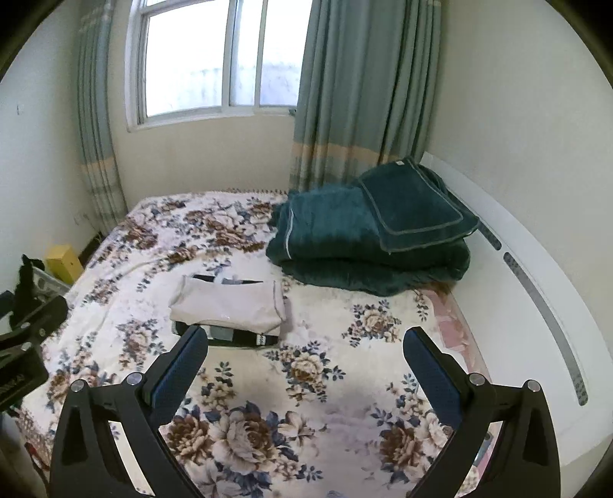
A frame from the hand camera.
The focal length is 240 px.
Q1. the depth at the spot at pixel <347, 298>?
a) 46.5 cm
b) 90.4 cm
A1. b) 90.4 cm

Q2. Estimate how far from the lens the spot at pixel <190, 441> is.
a) 44.6 cm
b) 24.7 cm
A2. a) 44.6 cm

Q3. Which sits closer to the camera, the spot at pixel <219, 109> or the spot at pixel <259, 393>, in this frame?
a) the spot at pixel <259, 393>
b) the spot at pixel <219, 109>
A3. a) the spot at pixel <259, 393>

Q4. What distance separates the spot at pixel <352, 426> from the camera?
a) 30.1 cm
b) 53.6 cm
c) 16.9 cm
d) 95.3 cm
A4. b) 53.6 cm

Q5. Which is nearer in depth, the spot at pixel <305, 261> or the spot at pixel <149, 211>?
a) the spot at pixel <305, 261>
b) the spot at pixel <149, 211>
A5. a) the spot at pixel <305, 261>

Q6. How far would I have to move to get from the spot at pixel <352, 426> to the spot at pixel <190, 441> in a straight line?
a) 45.0 cm
b) 121.7 cm
c) 74.0 cm
A6. a) 45.0 cm

